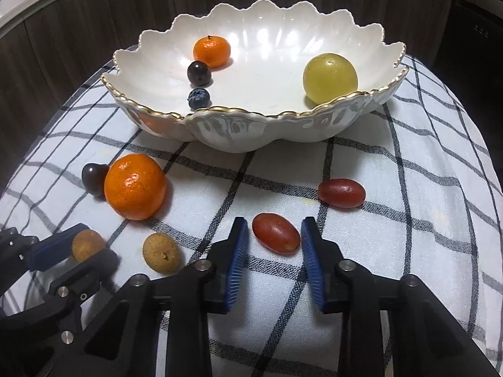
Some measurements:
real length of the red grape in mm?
30
